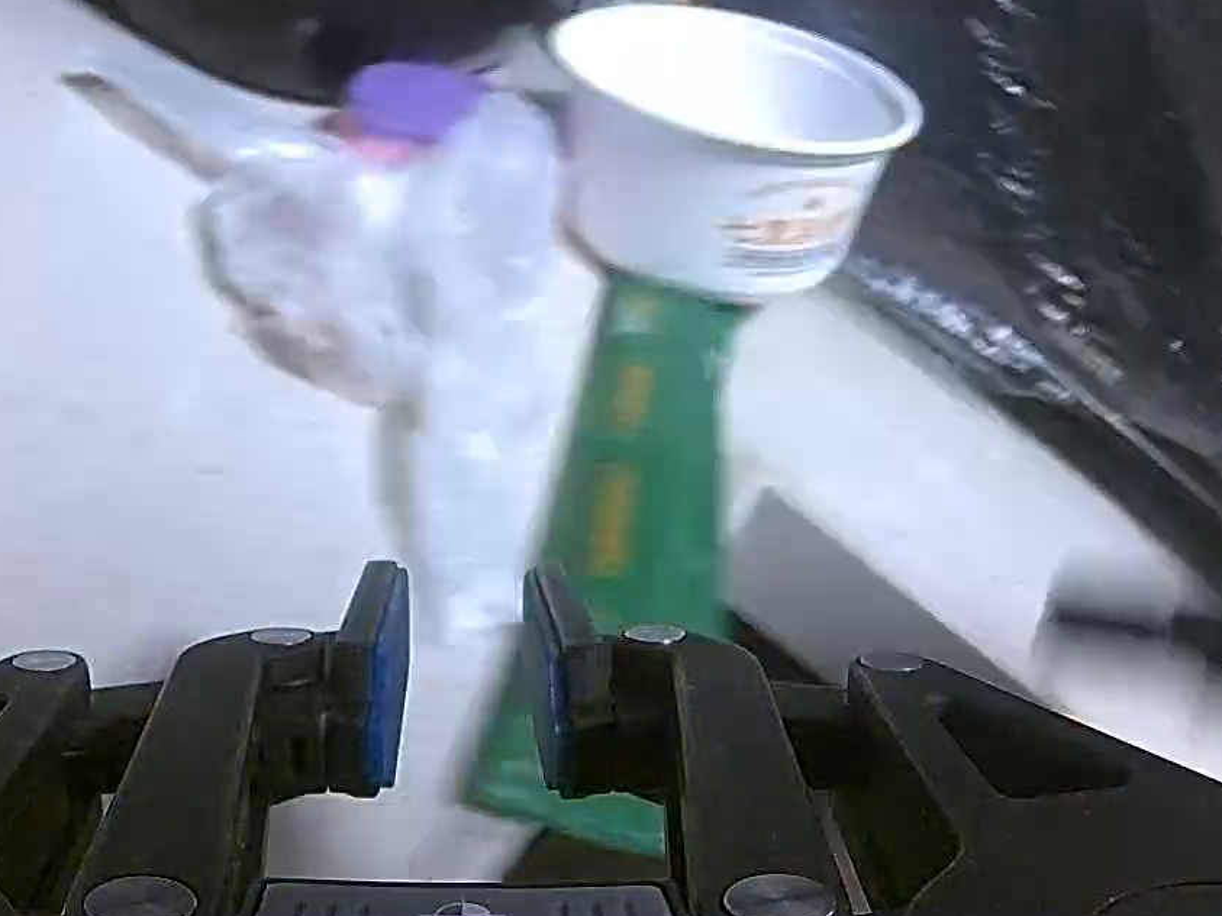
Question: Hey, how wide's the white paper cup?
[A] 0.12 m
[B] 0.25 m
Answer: A

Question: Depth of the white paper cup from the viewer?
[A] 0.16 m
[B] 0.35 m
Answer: B

